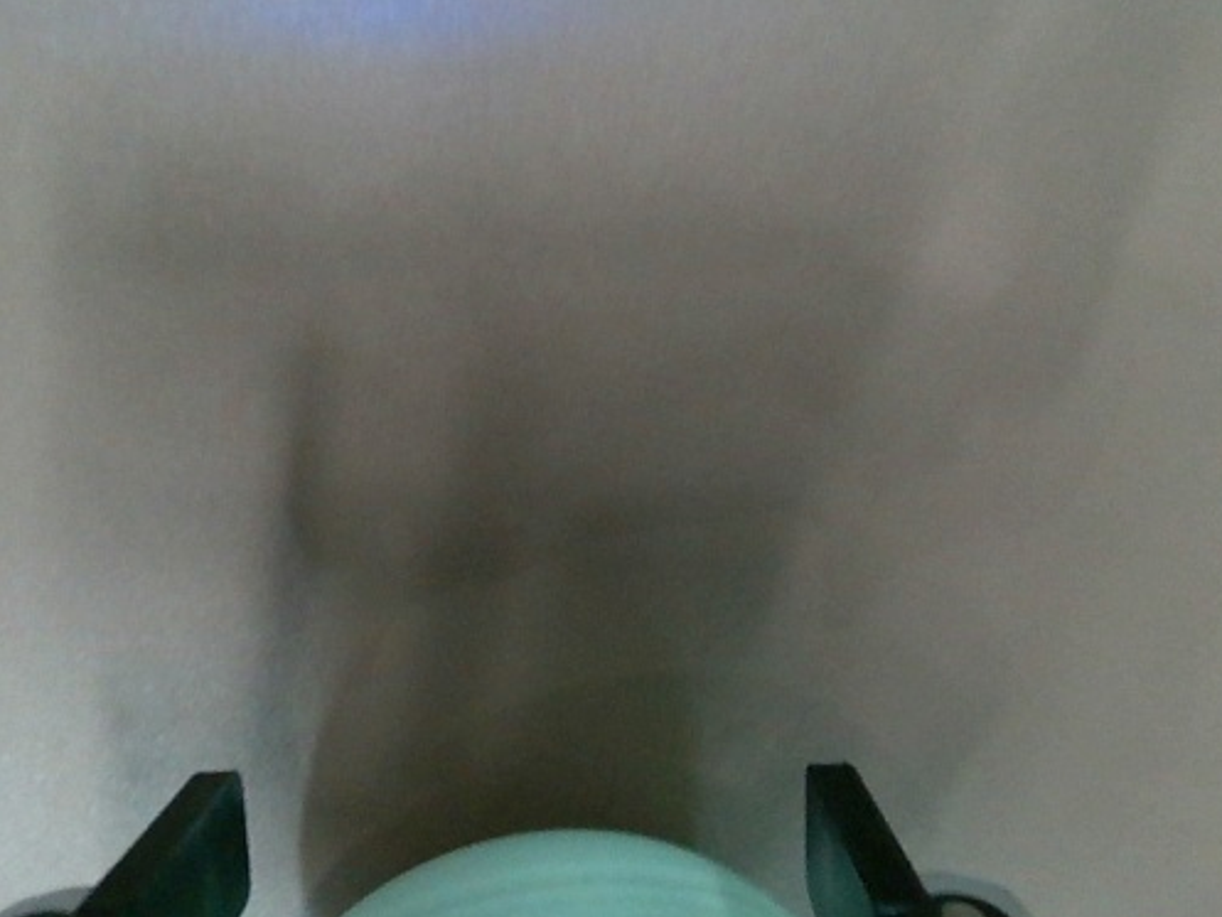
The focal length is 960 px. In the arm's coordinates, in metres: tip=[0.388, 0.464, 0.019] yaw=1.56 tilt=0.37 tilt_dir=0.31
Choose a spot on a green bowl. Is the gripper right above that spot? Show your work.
Green bowl: at (551, 908)
Going straight down, the gripper lands at: (530, 777)
Gap right in the picture ~ 0.001 m
Gap up in the picture ~ -0.004 m
Picture right, in the arm's axes = (cos(yaw), sin(yaw)) = (cos(1.56), sin(1.56)) = (0.011, 1.000)
Picture up, in the arm's axes = (-sin(yaw), cos(yaw)) = (-1.000, 0.011)
Move = gap right * picture right + gap up * picture up = 0.001 * (0.011, 1.000) + (-0.004) * (-1.000, 0.011) = (0.004, 0.001) m
Goal = tip + move = (0.388, 0.464) + (0.004, 0.001) = (0.392, 0.465) m
Distance to move = sqrt(0.004**2 + 0.001**2) = 0.004 m
Lined up (within 0.02 m)? 0.004 < 0.02, so yes
